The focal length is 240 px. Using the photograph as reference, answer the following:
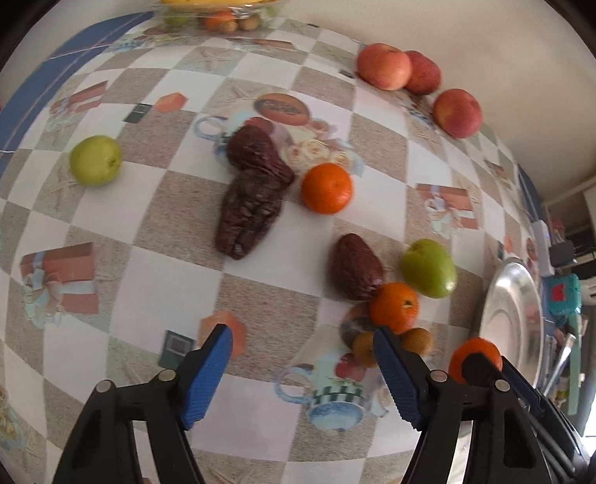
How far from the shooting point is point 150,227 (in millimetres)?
133

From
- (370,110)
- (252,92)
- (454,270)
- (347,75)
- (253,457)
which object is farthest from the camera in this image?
(347,75)

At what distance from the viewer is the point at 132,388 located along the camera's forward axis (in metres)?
0.06

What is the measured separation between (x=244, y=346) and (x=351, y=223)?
112mm

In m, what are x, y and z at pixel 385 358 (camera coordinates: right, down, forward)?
(0.037, 0.049, 0.087)

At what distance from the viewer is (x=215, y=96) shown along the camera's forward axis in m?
0.17

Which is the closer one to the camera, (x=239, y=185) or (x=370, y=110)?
(x=239, y=185)

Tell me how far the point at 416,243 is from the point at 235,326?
5.32 inches

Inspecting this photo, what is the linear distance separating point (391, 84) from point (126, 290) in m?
0.33

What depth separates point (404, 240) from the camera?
0.18 m

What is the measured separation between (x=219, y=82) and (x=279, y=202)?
0.492 ft

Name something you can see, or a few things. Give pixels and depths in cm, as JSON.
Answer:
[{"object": "held orange", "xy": [479, 345], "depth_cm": 10.1}]

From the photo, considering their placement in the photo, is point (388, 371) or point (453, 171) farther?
point (453, 171)

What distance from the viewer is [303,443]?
115 mm

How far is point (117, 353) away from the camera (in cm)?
10.3

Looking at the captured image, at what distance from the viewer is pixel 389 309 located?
0.14 m

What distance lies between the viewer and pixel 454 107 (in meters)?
0.23

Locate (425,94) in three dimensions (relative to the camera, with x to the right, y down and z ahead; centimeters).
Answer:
(19.0, -22.9, 27.4)
